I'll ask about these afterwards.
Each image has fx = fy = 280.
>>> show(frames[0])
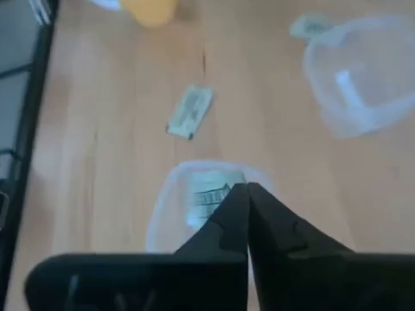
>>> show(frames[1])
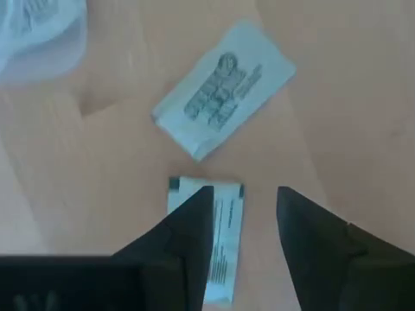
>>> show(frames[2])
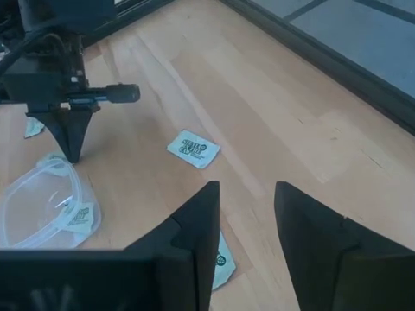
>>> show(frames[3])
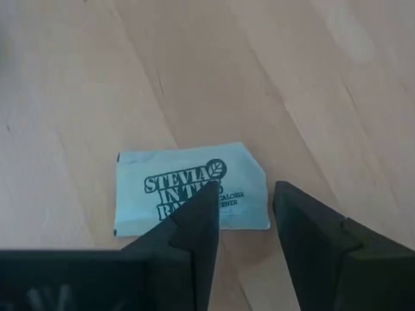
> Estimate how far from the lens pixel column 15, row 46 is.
About 133 mm.
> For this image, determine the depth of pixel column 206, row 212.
About 78 mm.
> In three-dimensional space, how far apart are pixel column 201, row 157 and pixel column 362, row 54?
About 76 mm.
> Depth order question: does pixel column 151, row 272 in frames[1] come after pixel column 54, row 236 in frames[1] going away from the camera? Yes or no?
No.
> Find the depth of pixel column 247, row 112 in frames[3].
About 110 mm.
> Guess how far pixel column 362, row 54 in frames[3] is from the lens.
About 108 mm.
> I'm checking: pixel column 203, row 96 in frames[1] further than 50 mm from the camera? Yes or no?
Yes.
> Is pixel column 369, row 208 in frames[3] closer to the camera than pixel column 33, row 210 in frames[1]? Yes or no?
Yes.
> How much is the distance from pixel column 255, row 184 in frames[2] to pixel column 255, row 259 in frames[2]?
About 74 mm.
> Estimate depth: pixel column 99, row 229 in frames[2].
About 307 mm.
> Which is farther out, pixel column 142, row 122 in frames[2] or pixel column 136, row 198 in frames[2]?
Pixel column 142, row 122 in frames[2].
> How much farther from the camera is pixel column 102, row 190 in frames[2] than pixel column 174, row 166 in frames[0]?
55 mm.
